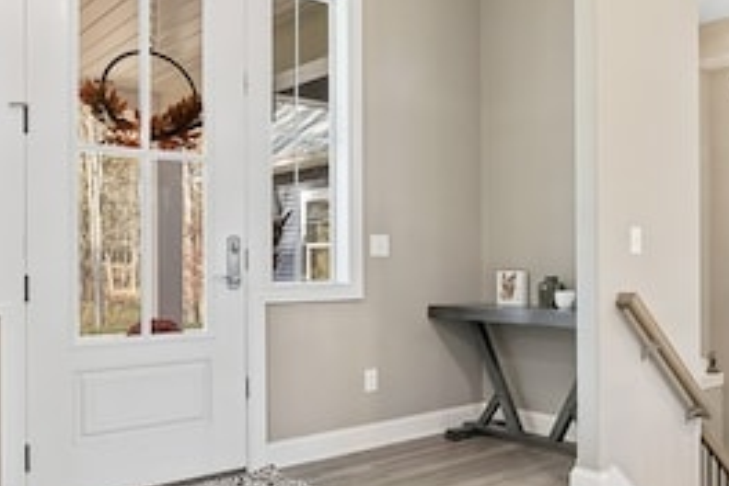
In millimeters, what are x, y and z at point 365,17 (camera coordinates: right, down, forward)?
(42, -1168, 4111)

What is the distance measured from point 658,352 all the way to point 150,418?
2182 mm

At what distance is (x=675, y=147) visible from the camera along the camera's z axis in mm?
3392

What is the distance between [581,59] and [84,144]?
2051mm

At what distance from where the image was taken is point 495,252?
4.43m

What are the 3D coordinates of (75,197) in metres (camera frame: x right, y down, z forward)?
(-1.11, -0.17, 3.29)

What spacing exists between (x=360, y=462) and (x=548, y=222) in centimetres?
160

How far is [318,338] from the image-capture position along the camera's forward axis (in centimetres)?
392

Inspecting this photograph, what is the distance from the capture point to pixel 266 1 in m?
3.81

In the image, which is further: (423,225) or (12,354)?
(423,225)

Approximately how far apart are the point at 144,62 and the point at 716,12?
4.48 meters

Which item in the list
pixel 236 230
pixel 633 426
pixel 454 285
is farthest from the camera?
pixel 454 285

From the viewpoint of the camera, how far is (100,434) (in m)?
3.31

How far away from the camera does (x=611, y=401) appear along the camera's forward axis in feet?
9.93

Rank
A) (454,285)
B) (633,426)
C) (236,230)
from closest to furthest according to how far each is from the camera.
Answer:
(633,426) < (236,230) < (454,285)

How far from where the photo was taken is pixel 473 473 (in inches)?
137

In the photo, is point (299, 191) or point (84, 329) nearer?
point (84, 329)

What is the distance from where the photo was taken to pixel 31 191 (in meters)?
3.19

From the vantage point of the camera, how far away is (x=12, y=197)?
3.15 metres

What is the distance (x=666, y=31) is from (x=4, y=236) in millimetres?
2863

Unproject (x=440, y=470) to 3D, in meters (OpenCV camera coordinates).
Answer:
(0.38, 1.07, 3.55)

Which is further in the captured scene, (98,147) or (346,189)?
(346,189)

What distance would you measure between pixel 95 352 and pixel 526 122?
2.47 metres
